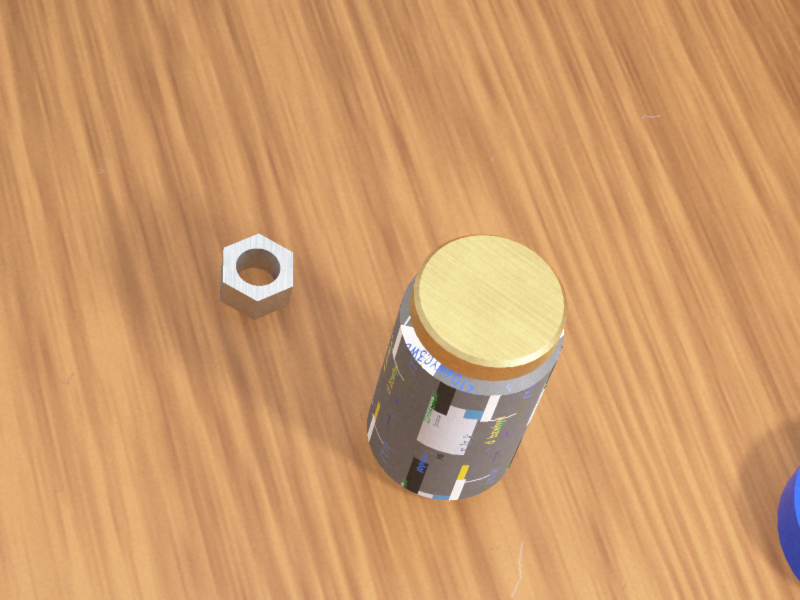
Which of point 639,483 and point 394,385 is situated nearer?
point 394,385

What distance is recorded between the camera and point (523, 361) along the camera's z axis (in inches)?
30.27

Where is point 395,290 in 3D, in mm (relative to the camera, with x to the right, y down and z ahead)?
(-2, -4, 921)

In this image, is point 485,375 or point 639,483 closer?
point 485,375

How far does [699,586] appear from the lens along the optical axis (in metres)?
0.864

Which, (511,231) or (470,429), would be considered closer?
(470,429)

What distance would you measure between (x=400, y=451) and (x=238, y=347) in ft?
0.329

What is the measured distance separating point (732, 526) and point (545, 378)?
0.478ft

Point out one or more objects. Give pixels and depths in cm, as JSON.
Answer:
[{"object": "jar", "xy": [466, 366], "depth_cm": 76.9}]

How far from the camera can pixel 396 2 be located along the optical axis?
1015mm

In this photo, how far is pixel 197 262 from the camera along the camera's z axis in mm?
912

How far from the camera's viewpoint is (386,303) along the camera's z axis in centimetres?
91.7

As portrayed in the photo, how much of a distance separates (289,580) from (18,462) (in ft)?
0.421

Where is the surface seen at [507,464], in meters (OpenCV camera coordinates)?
(0.047, 0.072, 0.859)

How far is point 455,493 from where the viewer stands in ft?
2.806

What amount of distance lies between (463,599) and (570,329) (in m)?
0.151

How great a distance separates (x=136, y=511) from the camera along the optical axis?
841 millimetres

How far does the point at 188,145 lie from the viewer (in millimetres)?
947
